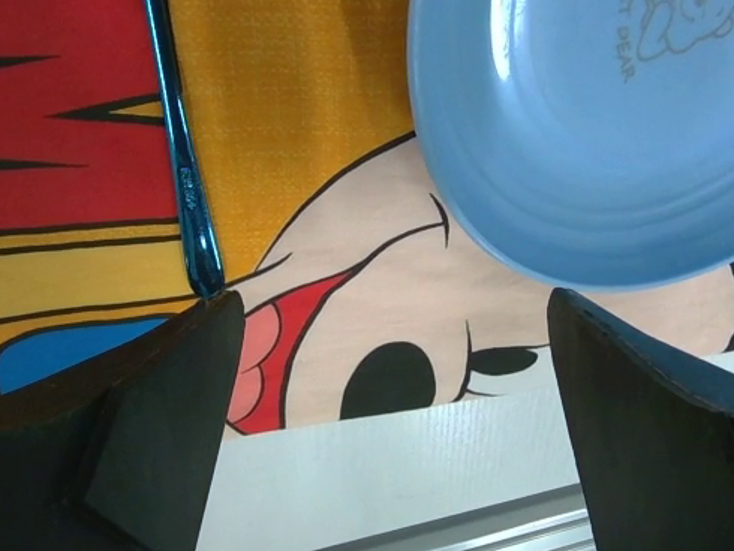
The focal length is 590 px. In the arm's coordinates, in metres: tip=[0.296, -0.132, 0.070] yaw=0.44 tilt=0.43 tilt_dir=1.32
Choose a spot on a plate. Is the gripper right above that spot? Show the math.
Plate: at (637, 62)
Where the gripper would land: (349, 207)
Error right in the image ~ 0.096 m
Error up in the image ~ 0.041 m
Image right, in the arm's axes = (cos(yaw), sin(yaw)) = (cos(0.44), sin(0.44)) = (0.905, 0.426)
Image up, in the arm's axes = (-sin(yaw), cos(yaw)) = (-0.426, 0.905)
Move = error right * image right + error up * image up = 0.096 * (0.905, 0.426) + 0.041 * (-0.426, 0.905) = (0.069, 0.078) m
Target = tip + move = (0.296, -0.132) + (0.069, 0.078) = (0.365, -0.054) m
Distance to move = sqrt(0.069**2 + 0.078**2) = 0.104 m
Lined up (within 0.02 m)? 0.104 >= 0.02, so no
